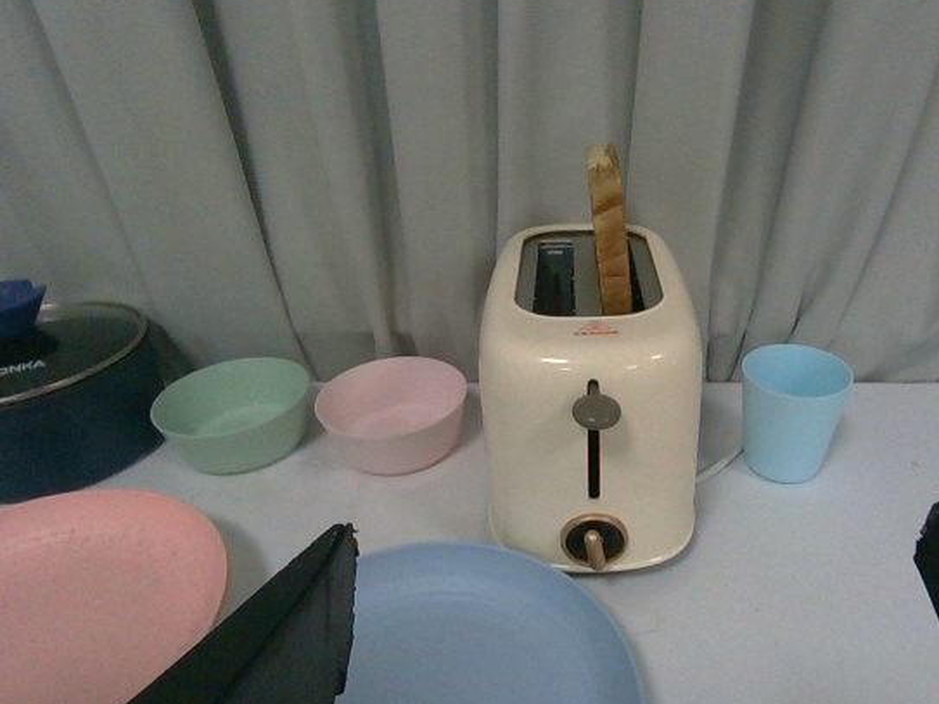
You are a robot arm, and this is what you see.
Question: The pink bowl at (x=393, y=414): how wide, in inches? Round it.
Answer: 4 inches

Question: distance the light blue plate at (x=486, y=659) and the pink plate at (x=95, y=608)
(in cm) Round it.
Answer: 25 centimetres

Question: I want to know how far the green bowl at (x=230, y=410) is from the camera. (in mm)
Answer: 592 millimetres

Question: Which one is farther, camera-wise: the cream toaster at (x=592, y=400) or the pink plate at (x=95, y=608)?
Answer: the pink plate

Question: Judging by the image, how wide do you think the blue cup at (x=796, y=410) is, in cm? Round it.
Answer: 7 centimetres

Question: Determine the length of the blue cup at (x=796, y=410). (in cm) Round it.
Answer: 10 centimetres

